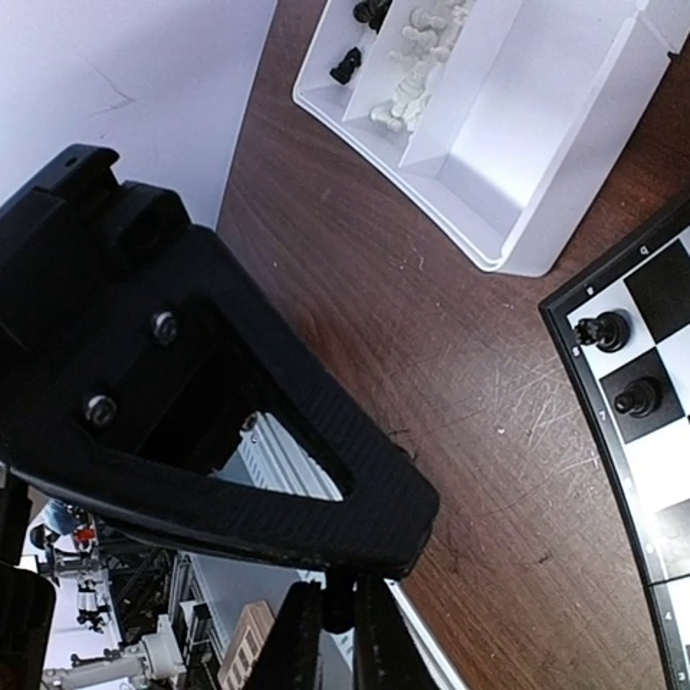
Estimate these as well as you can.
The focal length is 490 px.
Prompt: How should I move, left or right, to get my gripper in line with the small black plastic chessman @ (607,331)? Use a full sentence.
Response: Relative to the gripper, the small black plastic chessman @ (607,331) is on the right.

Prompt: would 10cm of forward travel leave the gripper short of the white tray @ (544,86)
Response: Yes.

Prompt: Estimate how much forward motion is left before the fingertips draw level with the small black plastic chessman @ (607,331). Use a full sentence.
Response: Only counting the approach direction, the small black plastic chessman @ (607,331) is forward of the fingertip plane by 10.2cm.

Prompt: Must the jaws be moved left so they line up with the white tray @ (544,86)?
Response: No.

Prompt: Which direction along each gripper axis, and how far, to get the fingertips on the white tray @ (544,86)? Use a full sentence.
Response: Using the gripper's own axes, the move from the fingertips to the white tray @ (544,86) is 11.2cm right, 12.3cm up and 19.3cm forward.

